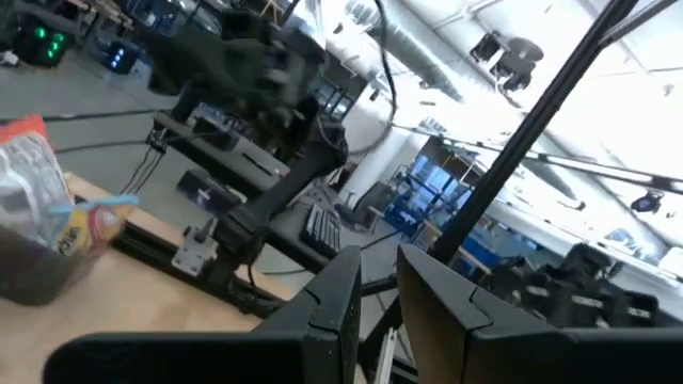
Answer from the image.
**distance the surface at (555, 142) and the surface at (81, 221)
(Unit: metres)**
~4.813 metres

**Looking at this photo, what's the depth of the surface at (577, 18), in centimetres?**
I'd say 293.2 centimetres.

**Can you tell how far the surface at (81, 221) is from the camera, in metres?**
0.410 metres, roughly.

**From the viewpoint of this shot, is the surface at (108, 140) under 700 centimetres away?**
Yes.

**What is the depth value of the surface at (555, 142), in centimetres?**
Estimated at 419.5 centimetres.

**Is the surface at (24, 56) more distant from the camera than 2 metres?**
Yes.

